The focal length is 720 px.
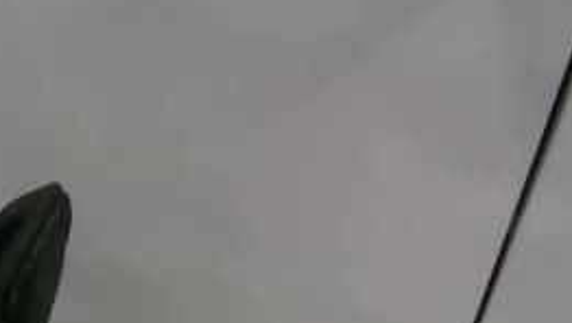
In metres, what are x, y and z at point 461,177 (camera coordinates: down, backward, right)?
(0.008, -0.326, 0.080)

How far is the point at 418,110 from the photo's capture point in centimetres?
30.4

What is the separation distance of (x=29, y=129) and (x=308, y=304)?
195mm

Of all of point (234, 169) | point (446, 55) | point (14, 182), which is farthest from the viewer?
point (14, 182)

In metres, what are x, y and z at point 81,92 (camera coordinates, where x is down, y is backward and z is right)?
(-0.034, -0.363, -0.102)

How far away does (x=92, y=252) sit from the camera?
0.484 meters

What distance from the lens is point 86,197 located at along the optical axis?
0.437 m

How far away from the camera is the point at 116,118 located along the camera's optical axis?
368 millimetres

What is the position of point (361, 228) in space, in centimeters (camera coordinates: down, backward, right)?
(3.5, -37.3, 3.9)

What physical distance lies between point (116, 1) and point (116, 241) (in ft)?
0.648

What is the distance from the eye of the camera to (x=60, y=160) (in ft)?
1.357

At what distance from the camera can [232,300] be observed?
0.468 meters

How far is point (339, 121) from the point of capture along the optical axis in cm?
32.1

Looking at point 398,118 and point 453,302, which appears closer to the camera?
point 398,118

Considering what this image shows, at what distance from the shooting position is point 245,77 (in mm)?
319

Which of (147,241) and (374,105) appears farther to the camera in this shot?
(147,241)

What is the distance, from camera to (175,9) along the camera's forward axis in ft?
0.995

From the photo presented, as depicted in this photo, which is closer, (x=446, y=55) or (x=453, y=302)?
(x=446, y=55)

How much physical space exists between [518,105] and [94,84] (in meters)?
0.198

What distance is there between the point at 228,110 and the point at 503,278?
16.8 centimetres

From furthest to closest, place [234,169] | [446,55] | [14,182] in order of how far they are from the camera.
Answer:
1. [14,182]
2. [234,169]
3. [446,55]

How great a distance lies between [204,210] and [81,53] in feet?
0.368

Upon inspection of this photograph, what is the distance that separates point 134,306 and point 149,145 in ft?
0.643
